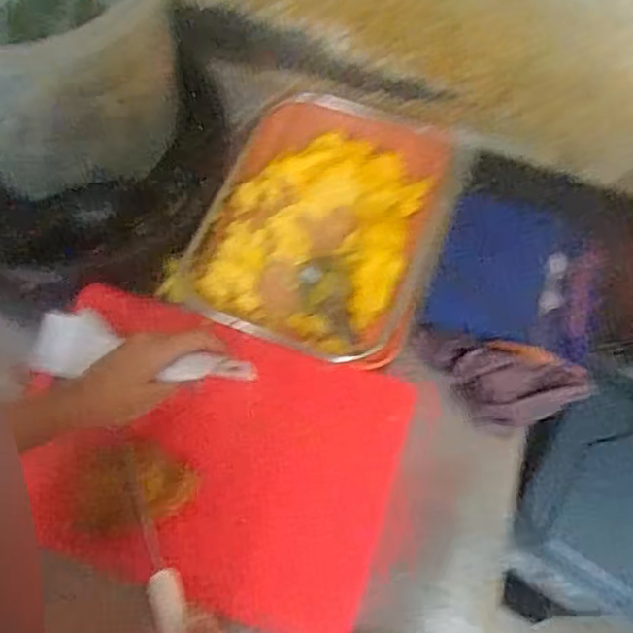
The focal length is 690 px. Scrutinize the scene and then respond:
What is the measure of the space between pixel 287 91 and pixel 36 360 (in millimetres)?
400

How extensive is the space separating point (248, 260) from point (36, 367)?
227 mm

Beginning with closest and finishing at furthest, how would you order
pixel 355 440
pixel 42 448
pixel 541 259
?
pixel 42 448
pixel 355 440
pixel 541 259

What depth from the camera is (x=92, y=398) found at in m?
0.56

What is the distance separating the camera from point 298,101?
2.468 ft

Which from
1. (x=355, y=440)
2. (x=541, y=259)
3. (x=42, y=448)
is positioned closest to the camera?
(x=42, y=448)

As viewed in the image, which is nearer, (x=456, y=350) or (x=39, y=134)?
(x=39, y=134)

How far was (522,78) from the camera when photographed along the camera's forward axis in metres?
0.70

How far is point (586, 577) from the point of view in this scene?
934 millimetres

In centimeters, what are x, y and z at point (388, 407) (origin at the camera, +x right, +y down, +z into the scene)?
(6.6, 8.3, 64.8)

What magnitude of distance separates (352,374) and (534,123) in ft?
1.11

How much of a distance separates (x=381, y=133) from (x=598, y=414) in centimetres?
47.5

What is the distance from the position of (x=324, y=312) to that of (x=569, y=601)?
726 millimetres

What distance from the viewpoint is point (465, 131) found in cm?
77.2

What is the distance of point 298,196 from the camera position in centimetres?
73.9

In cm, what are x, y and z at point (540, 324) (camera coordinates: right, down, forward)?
(21.2, 0.7, 67.6)

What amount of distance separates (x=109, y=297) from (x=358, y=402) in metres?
0.26

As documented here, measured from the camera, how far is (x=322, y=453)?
0.64 m

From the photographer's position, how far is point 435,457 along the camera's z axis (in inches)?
28.84

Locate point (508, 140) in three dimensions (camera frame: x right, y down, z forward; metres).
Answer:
(0.211, -0.195, 0.772)

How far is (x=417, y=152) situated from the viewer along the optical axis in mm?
748

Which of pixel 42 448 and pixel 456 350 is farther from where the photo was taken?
pixel 456 350
